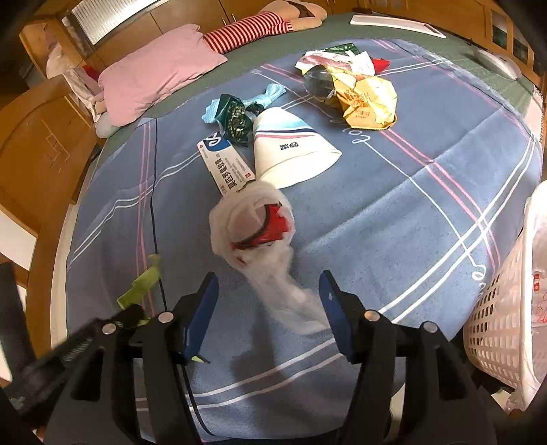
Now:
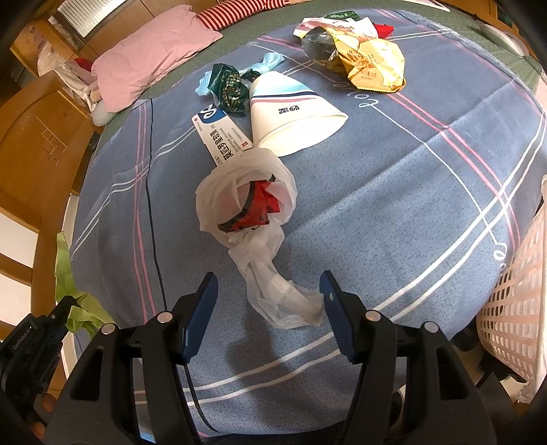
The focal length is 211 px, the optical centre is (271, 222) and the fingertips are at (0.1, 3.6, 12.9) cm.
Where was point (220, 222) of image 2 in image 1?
[237, 240]
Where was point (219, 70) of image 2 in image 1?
[226, 102]
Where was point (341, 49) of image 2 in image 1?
[339, 88]
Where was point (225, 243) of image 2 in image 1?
[233, 264]
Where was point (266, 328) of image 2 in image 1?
[264, 341]
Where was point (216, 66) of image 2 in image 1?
[224, 97]
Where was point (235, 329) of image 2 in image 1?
[234, 343]
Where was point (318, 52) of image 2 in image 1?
[318, 88]
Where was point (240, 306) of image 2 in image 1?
[240, 323]
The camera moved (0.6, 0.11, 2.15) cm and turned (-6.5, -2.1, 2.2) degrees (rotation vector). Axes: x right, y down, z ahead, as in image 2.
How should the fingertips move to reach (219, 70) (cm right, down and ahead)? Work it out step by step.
Same point in image 1: (226, 102)
Lens distortion: too large to triangulate
Depth ≈ 19.7 cm
Right of the camera ≈ -6.2 cm
Down from the camera ≈ -18.0 cm
Offset = (right, down, depth) − fingertips = (-6.2, -18.0, 19.7) − (0.1, 3.6, 12.9) = (-6.3, -21.6, 6.8) cm
Between the fingers? no
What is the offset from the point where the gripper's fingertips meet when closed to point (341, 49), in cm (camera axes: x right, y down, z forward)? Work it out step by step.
Same point in image 1: (339, 88)
Lens distortion: too large to triangulate
Depth ≈ 14.9 cm
Right of the camera ≈ 7.1 cm
Down from the camera ≈ -17.4 cm
Offset = (right, down, depth) − fingertips = (7.1, -17.4, 14.9) − (0.1, 3.6, 12.9) = (7.0, -21.0, 2.0) cm
Between the fingers? no
